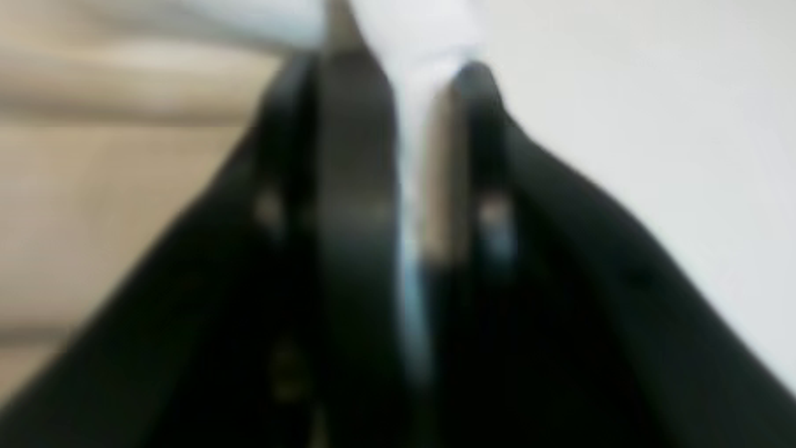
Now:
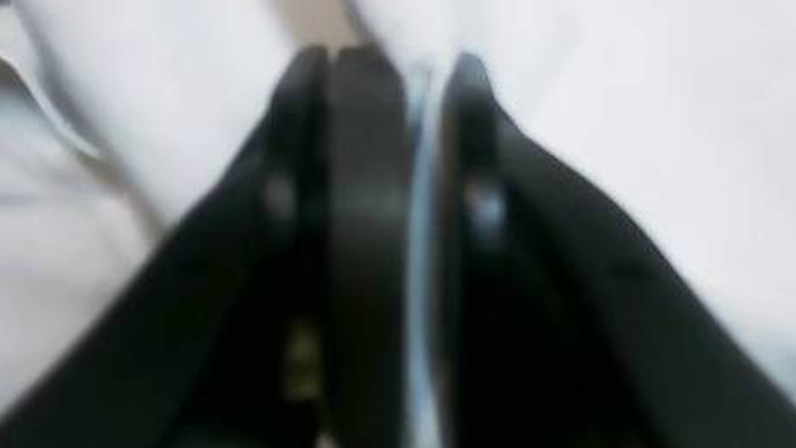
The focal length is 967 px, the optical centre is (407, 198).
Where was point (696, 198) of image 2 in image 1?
out of view
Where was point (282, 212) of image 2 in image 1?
on the gripper
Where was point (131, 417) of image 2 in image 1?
on the gripper
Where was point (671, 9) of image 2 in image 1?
out of view
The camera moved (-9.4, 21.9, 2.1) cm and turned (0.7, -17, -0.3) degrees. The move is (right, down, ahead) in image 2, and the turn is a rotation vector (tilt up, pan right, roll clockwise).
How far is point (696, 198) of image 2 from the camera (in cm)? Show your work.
In image 1: out of view, so can't triangulate
Estimated depth ≈ 15.1 cm
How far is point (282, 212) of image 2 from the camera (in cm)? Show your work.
In image 1: it moves with the camera, so can't triangulate
Estimated depth ≈ 9.3 cm
